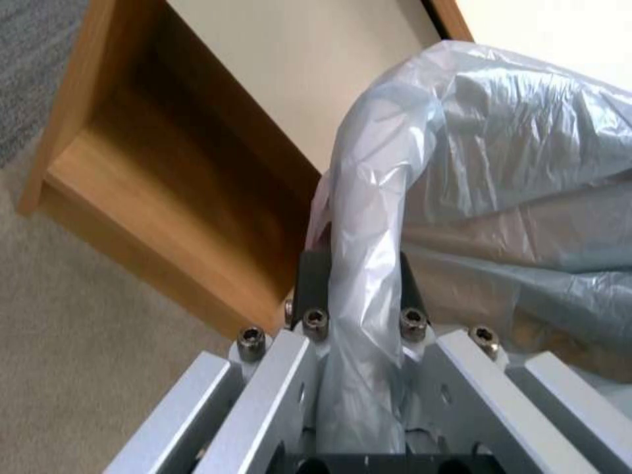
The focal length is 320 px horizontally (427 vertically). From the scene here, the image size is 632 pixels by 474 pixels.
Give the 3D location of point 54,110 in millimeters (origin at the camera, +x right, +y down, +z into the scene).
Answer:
(-253, -93, 308)

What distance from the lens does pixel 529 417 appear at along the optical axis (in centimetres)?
6.6

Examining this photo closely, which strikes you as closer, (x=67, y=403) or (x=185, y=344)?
(x=67, y=403)

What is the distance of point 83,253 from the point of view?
0.40 metres

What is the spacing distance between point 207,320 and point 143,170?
0.599ft

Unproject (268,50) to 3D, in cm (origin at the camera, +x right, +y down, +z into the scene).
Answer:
(-4.1, -12.0, 27.4)

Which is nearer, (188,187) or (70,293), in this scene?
(70,293)

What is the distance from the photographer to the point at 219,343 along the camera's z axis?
0.49 metres

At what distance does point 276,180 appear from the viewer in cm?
68.3

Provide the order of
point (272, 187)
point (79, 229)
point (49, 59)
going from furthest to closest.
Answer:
point (272, 187), point (49, 59), point (79, 229)

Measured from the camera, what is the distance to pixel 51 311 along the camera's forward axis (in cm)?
35.4

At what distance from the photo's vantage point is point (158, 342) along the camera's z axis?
425 mm

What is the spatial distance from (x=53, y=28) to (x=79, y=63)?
1.119 ft

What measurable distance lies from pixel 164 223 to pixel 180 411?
396 millimetres

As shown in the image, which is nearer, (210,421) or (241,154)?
(210,421)

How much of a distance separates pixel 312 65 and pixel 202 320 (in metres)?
0.33

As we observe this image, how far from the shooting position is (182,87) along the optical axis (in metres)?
0.57

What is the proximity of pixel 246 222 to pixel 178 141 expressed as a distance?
0.14m

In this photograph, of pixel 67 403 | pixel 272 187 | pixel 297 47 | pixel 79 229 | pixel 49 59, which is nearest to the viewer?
pixel 297 47

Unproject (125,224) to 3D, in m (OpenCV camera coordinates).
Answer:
(-0.230, -0.012, 0.386)

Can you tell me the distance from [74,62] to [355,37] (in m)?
0.25

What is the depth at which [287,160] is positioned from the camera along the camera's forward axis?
673mm

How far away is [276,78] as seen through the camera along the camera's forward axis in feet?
0.94
